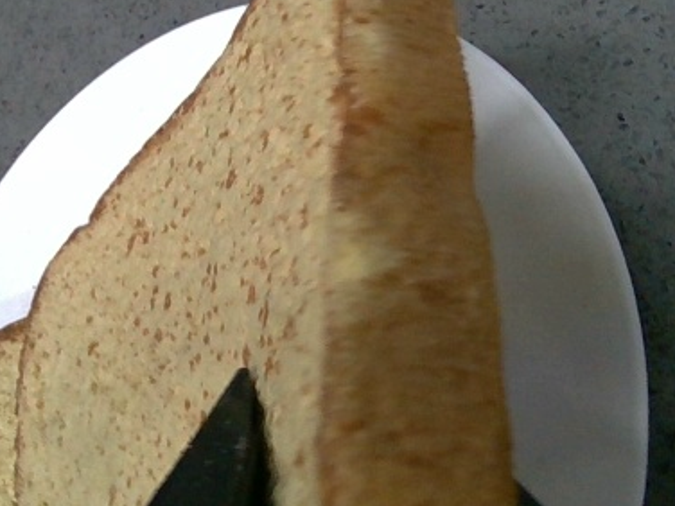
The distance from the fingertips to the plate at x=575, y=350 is 0.077 meters.
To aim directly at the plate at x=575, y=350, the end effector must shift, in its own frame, down.
